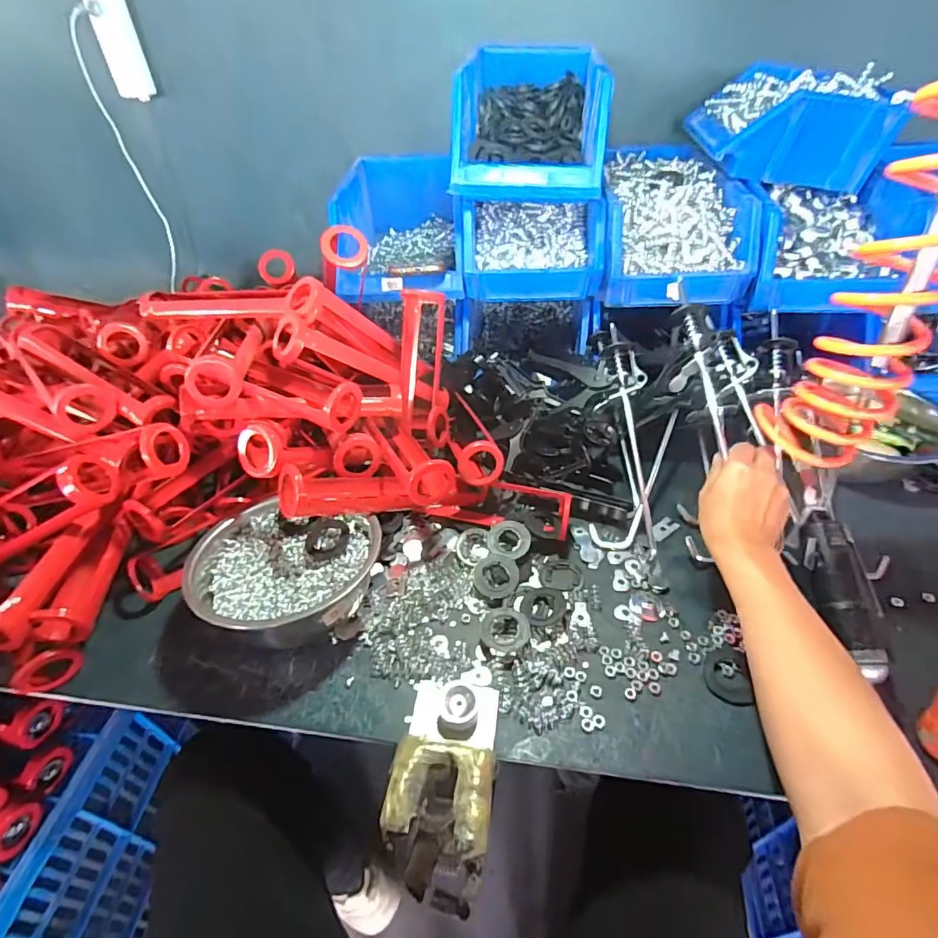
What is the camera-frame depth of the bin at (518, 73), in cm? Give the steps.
Opposite edges: (452, 121), (609, 121)
Physical span across the line of sight ≈ 22.7 cm
Apparent span = 609 - 452 = 157 px
Focal length ≈ 500 px
Distance = focal length × physical span / apparent span = 500 × 22.7 / 157 = 72.3 cm
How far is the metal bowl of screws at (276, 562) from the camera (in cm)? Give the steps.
Opposite edges: (185, 561), (378, 559)
Physical span across the line of sight ≈ 20.2 cm
Apparent span = √((378 - 185)² + (561 - 559)²) = 193 px
Distance = focal length × physical span / apparent span = 500 × 20.2 / 193 = 52.3 cm
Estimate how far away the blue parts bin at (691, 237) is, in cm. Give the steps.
Opposite edges: (670, 145), (670, 305)
Physical span across the line of sight ≈ 25.4 cm
Apparent span = 305 - 145 = 160 px
Distance = focal length × physical span / apparent span = 500 × 25.4 / 160 = 79.4 cm
